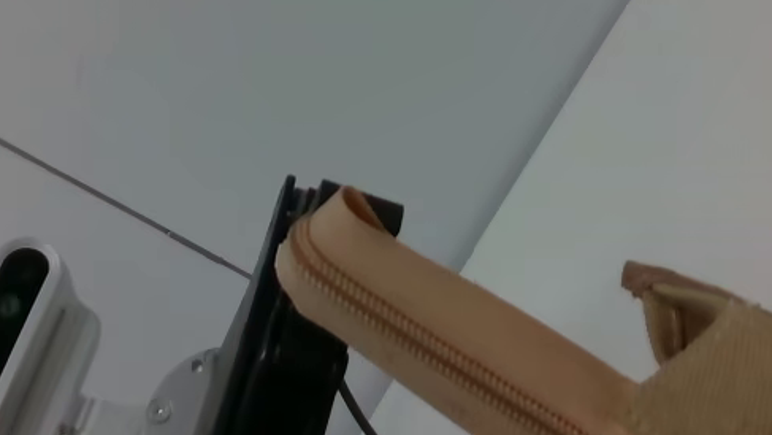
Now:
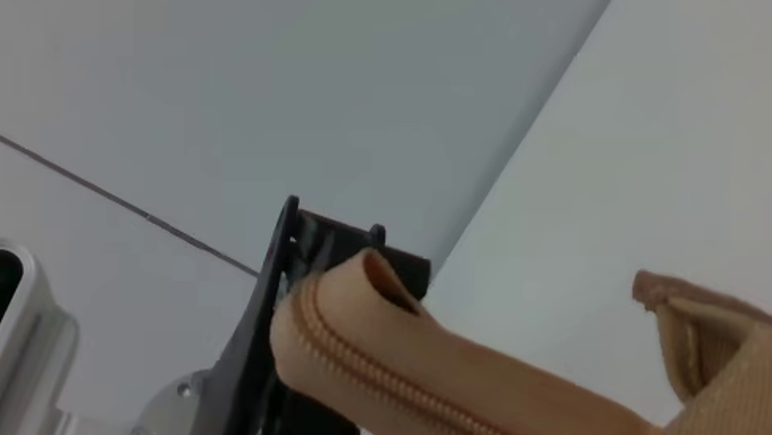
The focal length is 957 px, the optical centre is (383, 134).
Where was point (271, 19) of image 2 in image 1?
[284, 39]
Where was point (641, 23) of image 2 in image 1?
[642, 42]
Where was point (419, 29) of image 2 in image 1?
[427, 48]
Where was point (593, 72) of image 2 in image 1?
[597, 89]
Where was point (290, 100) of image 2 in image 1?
[303, 117]
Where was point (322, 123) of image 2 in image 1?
[333, 139]
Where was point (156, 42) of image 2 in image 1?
[173, 61]
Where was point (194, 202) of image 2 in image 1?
[209, 216]
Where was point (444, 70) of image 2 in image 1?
[452, 88]
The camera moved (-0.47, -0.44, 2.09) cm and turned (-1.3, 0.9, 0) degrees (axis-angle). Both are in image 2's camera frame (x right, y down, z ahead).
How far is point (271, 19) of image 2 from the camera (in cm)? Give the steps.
Same point in image 1: (284, 39)
Lens distortion: small
With the camera's turn undone = (284, 39) rotated by (1.3, -0.9, 0) degrees = (269, 17)
Shift in x = 269 − 271 = -2 px, too small to triangulate
Depth by eye ≈ 67.1 cm
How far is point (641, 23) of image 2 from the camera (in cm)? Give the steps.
Same point in image 1: (642, 42)
Lens distortion: small
With the camera's turn undone = (642, 42) rotated by (1.3, -0.9, 0) degrees = (627, 20)
Shift in x = 627 − 641 = -14 px
Pixels from centre = 627 − 383 = 244 px
Depth = (focal length × move right − pixels from centre × move ahead) ÷ shift = (957 × (-0.47) − 244 × 2.09) ÷ (-14) = (-449.79 − 509.96) ÷ (-14) = -959.75 ÷ (-14) = 68.6 cm
